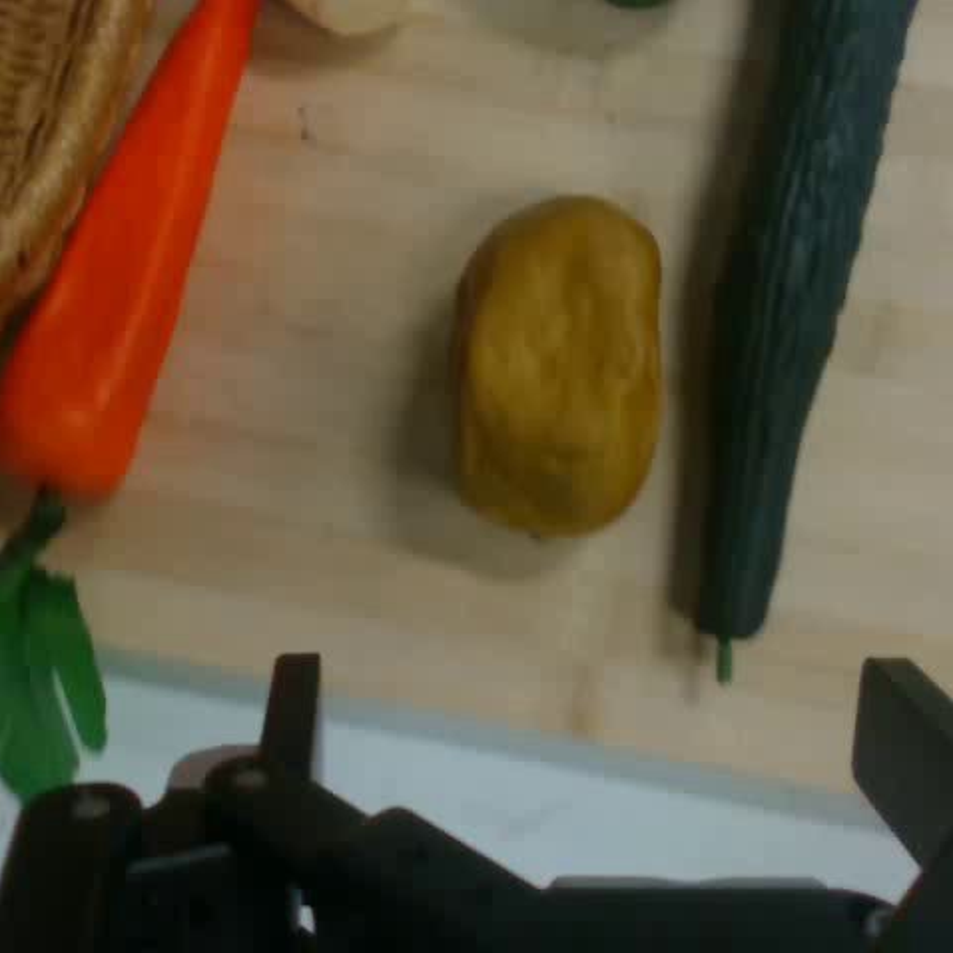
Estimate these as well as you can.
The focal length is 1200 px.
the yellow-brown potato located at column 561, row 290 span across - 51 mm
measured depth of the yellow-brown potato located at column 561, row 290 - 313 mm
the yellow-brown potato located at column 561, row 290 max extent - 90 mm
